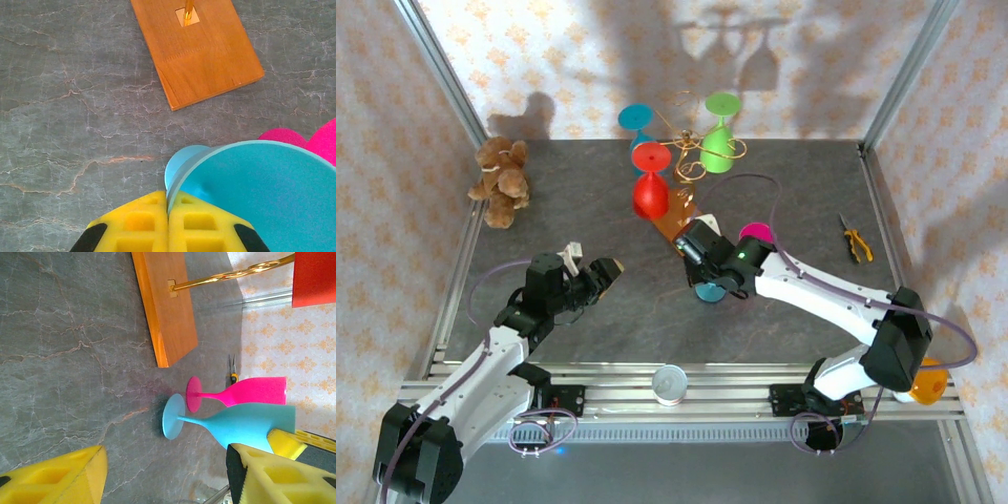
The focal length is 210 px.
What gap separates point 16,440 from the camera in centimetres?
15.5

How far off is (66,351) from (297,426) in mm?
763

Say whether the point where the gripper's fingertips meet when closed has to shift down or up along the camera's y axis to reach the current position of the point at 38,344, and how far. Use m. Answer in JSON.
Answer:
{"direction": "up", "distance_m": 0.062}

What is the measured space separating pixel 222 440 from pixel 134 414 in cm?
11.9

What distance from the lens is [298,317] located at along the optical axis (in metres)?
0.77

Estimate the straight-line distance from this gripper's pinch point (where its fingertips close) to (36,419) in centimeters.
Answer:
13.0

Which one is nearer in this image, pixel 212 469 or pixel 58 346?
pixel 58 346

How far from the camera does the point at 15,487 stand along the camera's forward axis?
0.198 ft

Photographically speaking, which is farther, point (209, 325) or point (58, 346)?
point (209, 325)

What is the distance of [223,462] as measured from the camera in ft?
2.03

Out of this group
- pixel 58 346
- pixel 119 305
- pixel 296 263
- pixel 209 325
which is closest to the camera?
pixel 296 263

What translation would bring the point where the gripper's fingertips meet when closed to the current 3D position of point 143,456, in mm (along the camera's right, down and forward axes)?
(-32, 75, 195)

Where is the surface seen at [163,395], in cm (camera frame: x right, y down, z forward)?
(-0.3, 2.7, 33.0)

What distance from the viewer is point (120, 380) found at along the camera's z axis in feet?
0.82

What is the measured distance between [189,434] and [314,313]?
686mm

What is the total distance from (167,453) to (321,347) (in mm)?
690

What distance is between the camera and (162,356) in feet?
0.99

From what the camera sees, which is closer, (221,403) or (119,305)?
(119,305)

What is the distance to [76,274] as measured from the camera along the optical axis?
196mm

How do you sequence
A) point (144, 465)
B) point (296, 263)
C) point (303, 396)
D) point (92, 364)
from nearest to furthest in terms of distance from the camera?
point (296, 263) → point (92, 364) → point (144, 465) → point (303, 396)

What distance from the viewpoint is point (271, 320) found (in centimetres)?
81.3

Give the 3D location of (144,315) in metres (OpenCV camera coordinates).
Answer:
(-0.029, -0.087, 0.287)

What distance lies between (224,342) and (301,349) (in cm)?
33.6

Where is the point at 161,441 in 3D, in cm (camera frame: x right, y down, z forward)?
(-0.6, 10.0, 32.7)

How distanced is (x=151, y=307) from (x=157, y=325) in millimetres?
25

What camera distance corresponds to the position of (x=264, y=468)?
6.8 centimetres

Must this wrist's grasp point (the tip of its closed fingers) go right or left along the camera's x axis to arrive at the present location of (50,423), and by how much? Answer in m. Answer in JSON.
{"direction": "left", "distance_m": 0.100}
